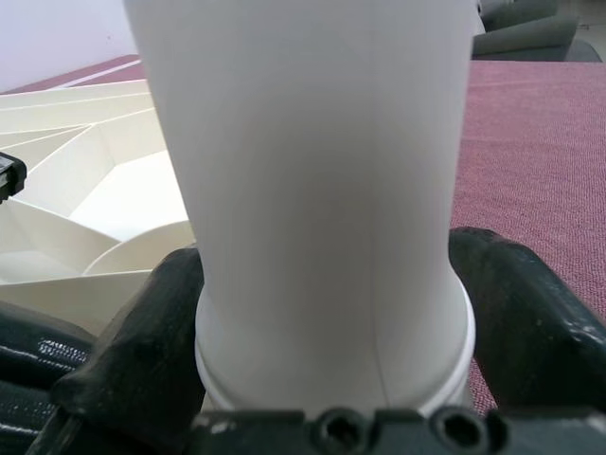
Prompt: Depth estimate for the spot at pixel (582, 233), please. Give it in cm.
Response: Maybe 19.9 cm.

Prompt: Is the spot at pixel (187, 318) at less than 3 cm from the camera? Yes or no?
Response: No.

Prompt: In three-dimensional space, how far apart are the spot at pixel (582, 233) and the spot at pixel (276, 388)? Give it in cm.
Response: Straight line: 20.6 cm.

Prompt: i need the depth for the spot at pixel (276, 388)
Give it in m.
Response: Estimated at 0.060 m.

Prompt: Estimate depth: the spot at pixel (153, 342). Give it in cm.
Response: I'd estimate 5.8 cm.

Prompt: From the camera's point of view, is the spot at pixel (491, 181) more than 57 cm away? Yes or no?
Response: No.

